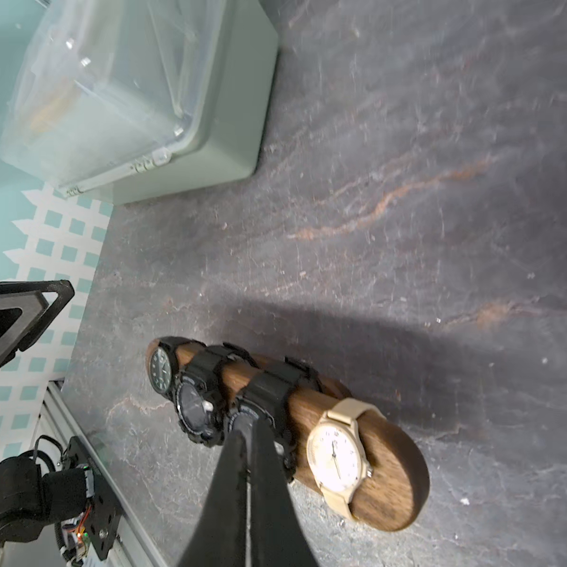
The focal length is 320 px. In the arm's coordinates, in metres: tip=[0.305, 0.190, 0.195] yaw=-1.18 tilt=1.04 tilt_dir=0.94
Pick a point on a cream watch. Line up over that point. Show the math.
Cream watch: at (337, 459)
Going straight down, the gripper lands at: (374, 434)
Error right in the image ≈ -0.018 m
Error up in the image ≈ -0.012 m
Image right, in the arm's axes = (cos(yaw), sin(yaw)) = (cos(-1.18), sin(-1.18)) = (0.381, -0.925)
Image up, in the arm's axes = (-sin(yaw), cos(yaw)) = (0.925, 0.381)
Move = error right × image right + error up × image up = -0.018 × (0.381, -0.925) + (-0.012) × (0.925, 0.381) = (-0.018, 0.012) m
Target = tip + move = (0.305, 0.190) + (-0.018, 0.012) = (0.287, 0.202) m
Distance to move = √((-0.018)² + 0.012²) = 0.022 m
Lined up already (within 0.02 m)? 0.022 ≥ 0.02, so no
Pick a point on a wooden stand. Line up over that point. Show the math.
Wooden stand: at (390, 497)
Going straight down, the gripper lands at: (374, 434)
Error right in the image ≈ 0.002 m
Error up in the image ≈ -0.027 m
Image right, in the arm's axes = (cos(yaw), sin(yaw)) = (cos(-1.18), sin(-1.18)) = (0.381, -0.925)
Image up, in the arm's axes = (-sin(yaw), cos(yaw)) = (0.925, 0.381)
Move = error right × image right + error up × image up = 0.002 × (0.381, -0.925) + (-0.027) × (0.925, 0.381) = (-0.024, -0.012) m
Target = tip + move = (0.305, 0.190) + (-0.024, -0.012) = (0.281, 0.178) m
Distance to move = √((-0.024)² + (-0.012)²) = 0.027 m
Lined up already (within 0.02 m)? 0.027 ≥ 0.02, so no
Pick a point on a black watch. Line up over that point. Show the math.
Black watch: at (163, 369)
Going straight down, the gripper lands at: (374, 434)
Error right in the image ≈ -0.184 m
Error up in the image ≈ 0.041 m
Image right, in the arm's axes = (cos(yaw), sin(yaw)) = (cos(-1.18), sin(-1.18)) = (0.381, -0.925)
Image up, in the arm's axes = (-sin(yaw), cos(yaw)) = (0.925, 0.381)
Move = error right × image right + error up × image up = -0.184 × (0.381, -0.925) + 0.041 × (0.925, 0.381) = (-0.032, 0.186) m
Target = tip + move = (0.305, 0.190) + (-0.032, 0.186) = (0.273, 0.376) m
Distance to move = √((-0.032)² + 0.186²) = 0.189 m
Lined up already (within 0.02 m)? 0.189 ≥ 0.02, so no
